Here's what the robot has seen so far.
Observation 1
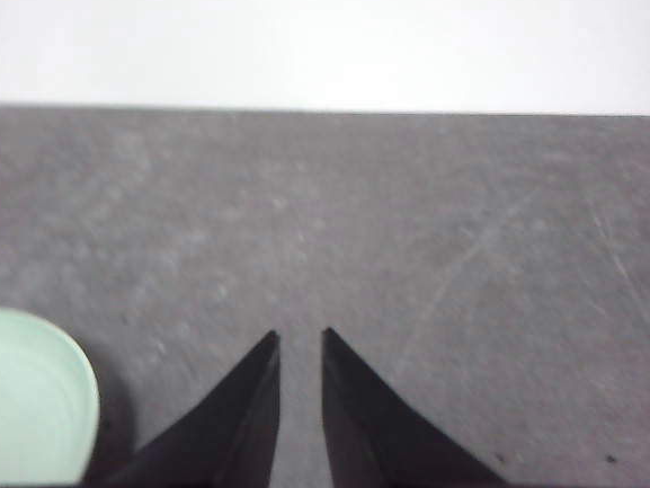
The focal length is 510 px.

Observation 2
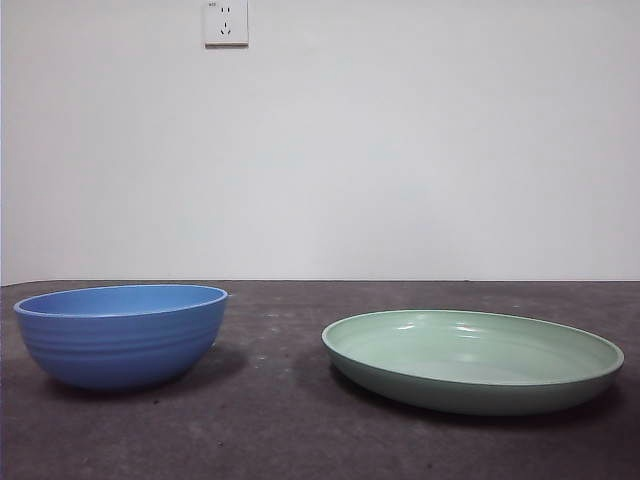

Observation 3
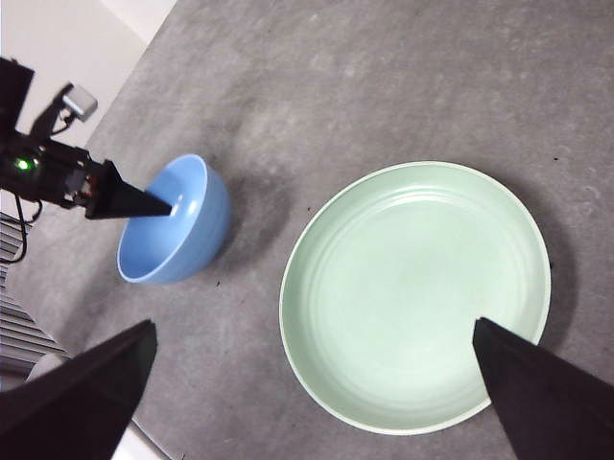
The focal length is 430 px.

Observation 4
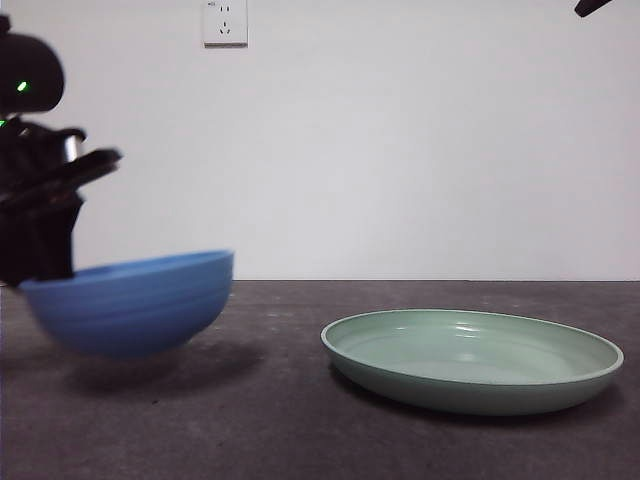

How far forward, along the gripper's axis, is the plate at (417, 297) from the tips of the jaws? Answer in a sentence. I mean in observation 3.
The plate at (417, 297) lies ahead of the gripper tips, along the gripper axis, by 175 millimetres.

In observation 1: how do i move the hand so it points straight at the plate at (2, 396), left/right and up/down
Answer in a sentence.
To point right at the plate at (2, 396), I need to shift 163 millimetres left and 116 millimetres down.

